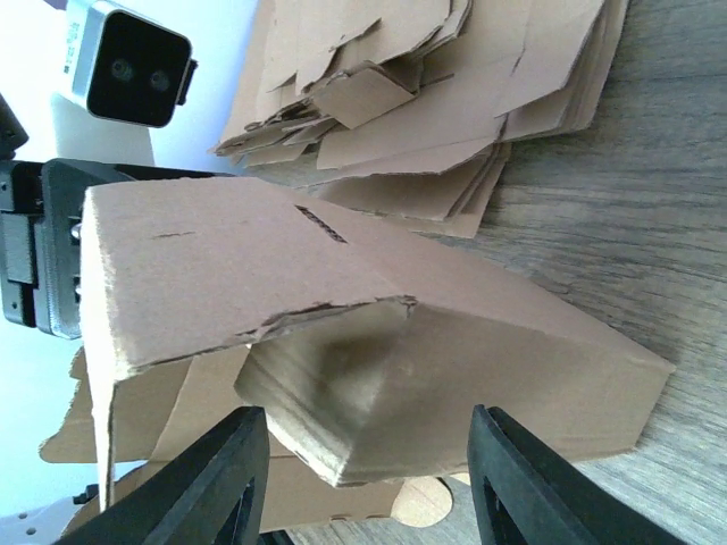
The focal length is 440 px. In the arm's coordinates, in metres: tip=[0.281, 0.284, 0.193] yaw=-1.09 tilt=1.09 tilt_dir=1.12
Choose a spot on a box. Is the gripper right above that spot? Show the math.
Box: at (454, 342)
Where the gripper would land: (393, 432)
Offset right in the image ~ 0.012 m
Offset up in the image ~ 0.020 m
Image right, in the arm's axes = (cos(yaw), sin(yaw)) = (cos(-1.09), sin(-1.09)) = (0.462, -0.887)
Image up, in the arm's axes = (-sin(yaw), cos(yaw)) = (0.887, 0.462)
Move = offset right * image right + offset up * image up = 0.012 * (0.462, -0.887) + 0.020 * (0.887, 0.462) = (0.023, -0.001) m
Goal = tip + move = (0.281, 0.284) + (0.023, -0.001) = (0.304, 0.283) m
Length of the move = sqrt(0.023**2 + (-0.001)**2) = 0.023 m
Lined up (within 0.02 m)? 0.023 >= 0.02, so no
